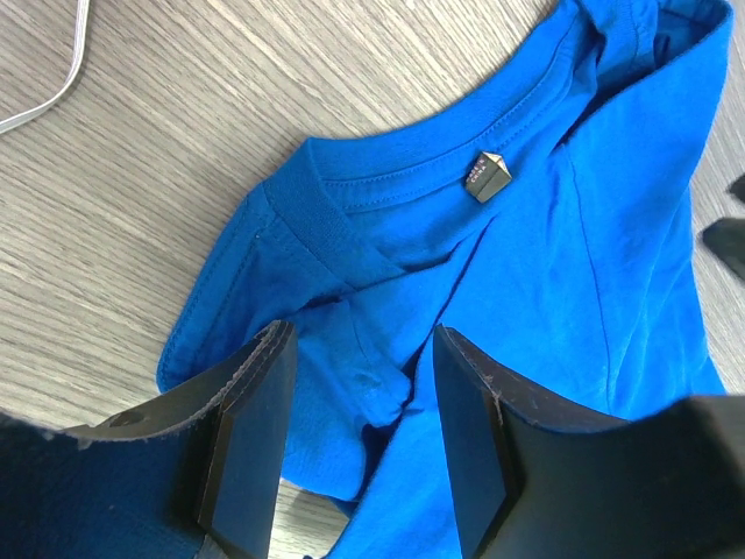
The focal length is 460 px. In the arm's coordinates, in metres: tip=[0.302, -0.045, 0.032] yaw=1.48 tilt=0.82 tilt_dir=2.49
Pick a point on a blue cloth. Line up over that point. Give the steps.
Blue cloth: pixel (363, 245)
Spot straight below the gripper: (349, 330)
Offset right in the image ≈ 0.005 m
Offset up in the image ≈ 0.029 m
Image right, in the arm's axes = (cos(yaw), sin(yaw)) = (cos(1.48), sin(1.48)) = (0.091, 0.996)
Image up, in the arm's axes = (-sin(yaw), cos(yaw)) = (-0.996, 0.091)
Move = offset right × image right + offset up × image up = 0.005 × (0.091, 0.996) + 0.029 × (-0.996, 0.091) = (-0.028, 0.008) m
New position = tip + move = (0.302, -0.045) + (-0.028, 0.008) = (0.274, -0.037) m
Length of the move = √((-0.028)² + 0.008²) = 0.029 m
Lined up before moving (within 0.02 m)? 0.029 ≥ 0.02, so no
